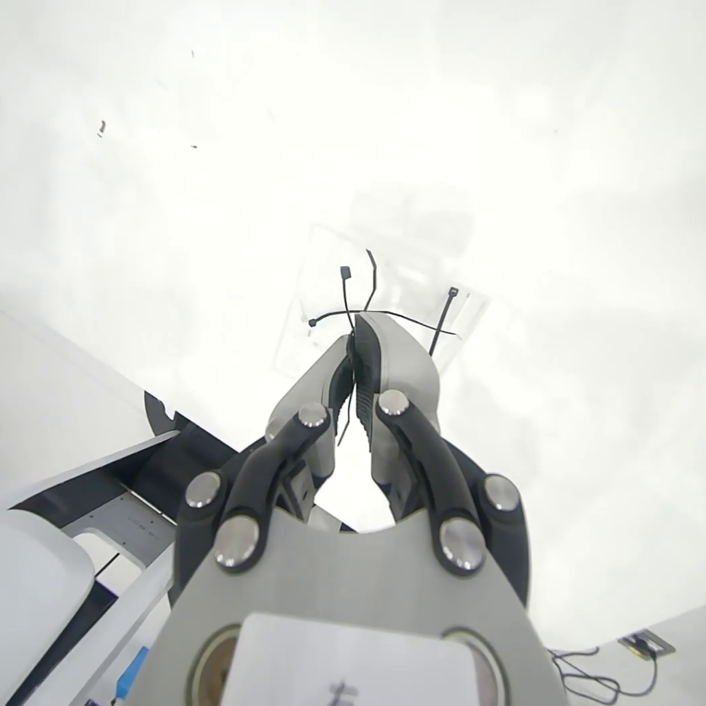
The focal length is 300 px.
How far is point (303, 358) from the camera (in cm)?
22.7
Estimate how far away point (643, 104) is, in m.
0.12
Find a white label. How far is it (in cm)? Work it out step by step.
Position in the image: (285, 660)
Endpoints: (233, 659), (473, 659)
Size in the image = 473 - 233 = 240 px
Actual size ≈ 3.5 cm
Distance = focal length · actual size / size in the image = 300 · 3.5 / 240 = 4.4 cm
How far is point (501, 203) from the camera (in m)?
0.15
